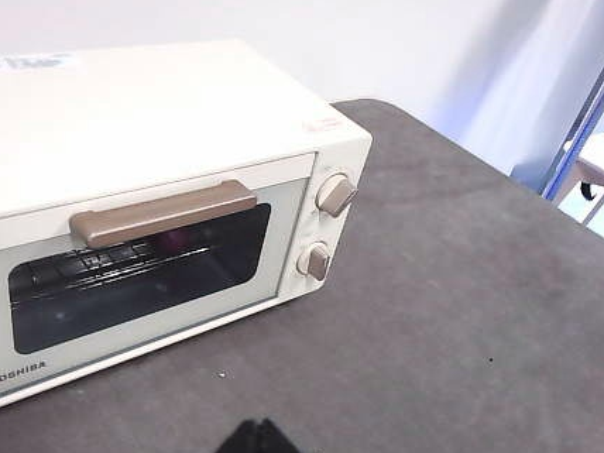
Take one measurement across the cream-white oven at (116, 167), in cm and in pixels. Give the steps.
Actual size ≈ 26.3 cm
Edges: (74, 52), (179, 338)
Apparent size = √((179 − 74)² + (338 − 52)²) = 305 px
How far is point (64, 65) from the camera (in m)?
0.538
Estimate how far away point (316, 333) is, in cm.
65.5
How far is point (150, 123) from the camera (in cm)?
49.2
